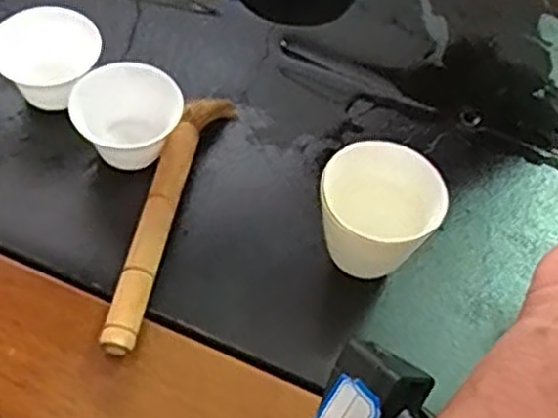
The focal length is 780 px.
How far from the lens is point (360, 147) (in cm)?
34.3

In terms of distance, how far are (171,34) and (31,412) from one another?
1.062 ft

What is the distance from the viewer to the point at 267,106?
0.424 m

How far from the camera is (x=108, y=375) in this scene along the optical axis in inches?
13.18

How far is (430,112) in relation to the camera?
1.439 ft

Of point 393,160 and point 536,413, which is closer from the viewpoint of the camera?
point 536,413

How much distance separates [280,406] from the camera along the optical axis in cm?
33.2

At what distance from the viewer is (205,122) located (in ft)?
1.290

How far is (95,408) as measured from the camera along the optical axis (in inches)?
12.94

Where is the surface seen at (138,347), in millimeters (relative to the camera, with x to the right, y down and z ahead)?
(-61, 60, 340)

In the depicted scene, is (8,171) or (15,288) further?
(8,171)

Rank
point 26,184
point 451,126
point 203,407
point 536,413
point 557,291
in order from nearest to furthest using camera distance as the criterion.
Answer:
point 536,413
point 557,291
point 203,407
point 26,184
point 451,126

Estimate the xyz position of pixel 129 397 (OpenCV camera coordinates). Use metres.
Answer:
(-0.063, 0.080, 0.331)

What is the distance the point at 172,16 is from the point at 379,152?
27.5 centimetres

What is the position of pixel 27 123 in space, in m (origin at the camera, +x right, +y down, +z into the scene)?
(-0.129, -0.044, 0.402)

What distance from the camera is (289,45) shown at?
43.7 centimetres

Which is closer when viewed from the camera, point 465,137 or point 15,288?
point 15,288

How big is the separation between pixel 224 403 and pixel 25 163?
0.161 meters

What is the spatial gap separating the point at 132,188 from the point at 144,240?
0.036m

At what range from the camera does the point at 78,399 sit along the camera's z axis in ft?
1.085

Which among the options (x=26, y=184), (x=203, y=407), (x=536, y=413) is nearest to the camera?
(x=536, y=413)

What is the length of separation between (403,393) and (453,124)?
200 millimetres

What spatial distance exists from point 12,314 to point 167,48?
0.888ft
